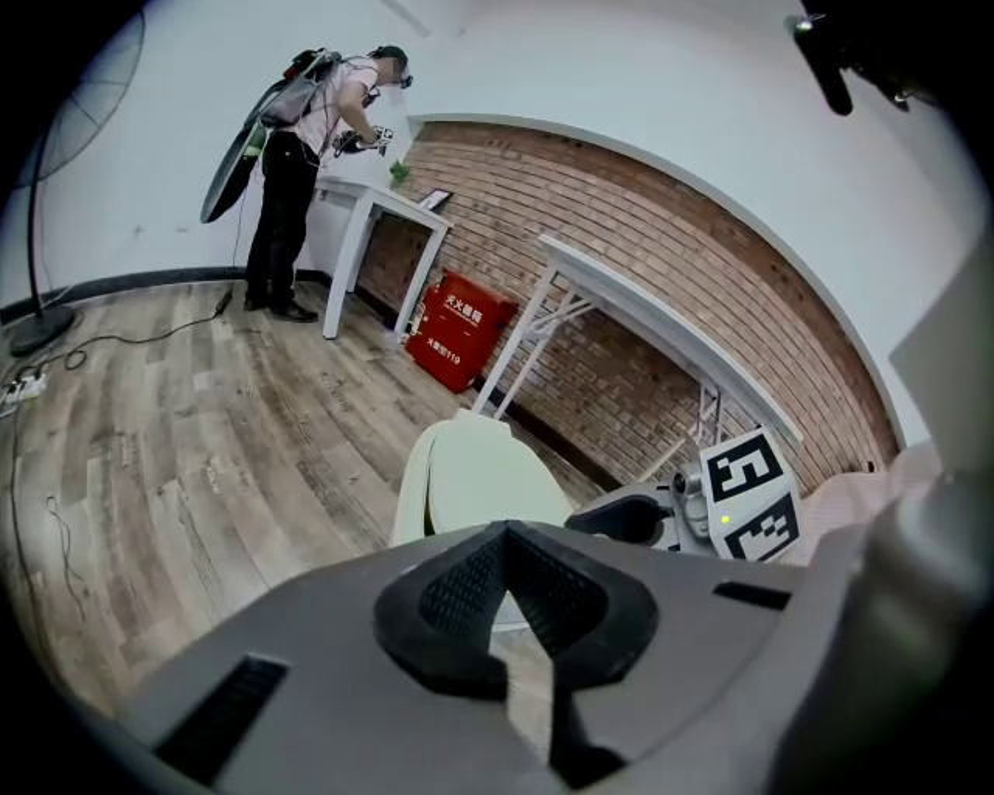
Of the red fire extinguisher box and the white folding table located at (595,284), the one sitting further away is the red fire extinguisher box.
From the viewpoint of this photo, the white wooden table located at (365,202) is 0.73 m away.
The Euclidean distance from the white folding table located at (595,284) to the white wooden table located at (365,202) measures 0.98 m.
